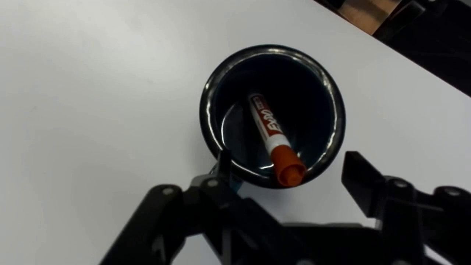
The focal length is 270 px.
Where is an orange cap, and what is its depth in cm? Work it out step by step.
Pixel: (290, 168)
Endpoints: (280, 145), (296, 185)
Size in pixels = √((296 − 280)² + (185 − 145)²) = 43 px
Real size ≈ 2.9 cm
Depth = focal length × real size ÷ size in pixels = 270 × 2.9 ÷ 43 = 18.2 cm
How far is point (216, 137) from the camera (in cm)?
18.5
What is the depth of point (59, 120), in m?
0.266
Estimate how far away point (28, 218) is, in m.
0.251
